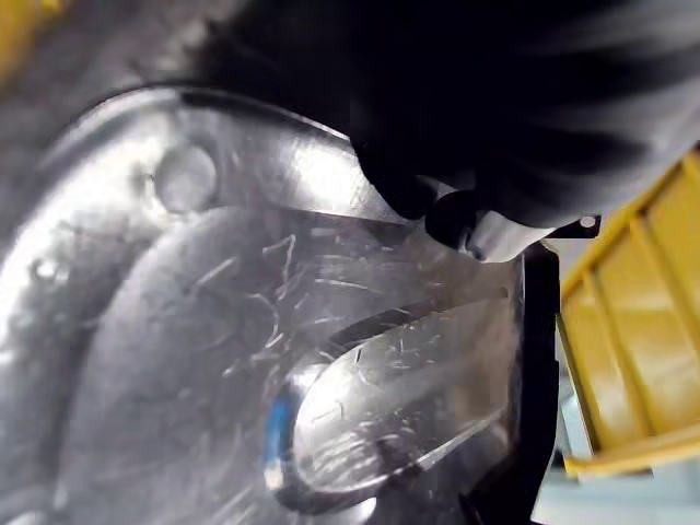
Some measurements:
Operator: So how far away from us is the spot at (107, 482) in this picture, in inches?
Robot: 2.9
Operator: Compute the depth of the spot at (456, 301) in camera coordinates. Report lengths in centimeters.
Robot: 16.3
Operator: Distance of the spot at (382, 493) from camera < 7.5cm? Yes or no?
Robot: No.
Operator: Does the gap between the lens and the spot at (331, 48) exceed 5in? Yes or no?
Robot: No.
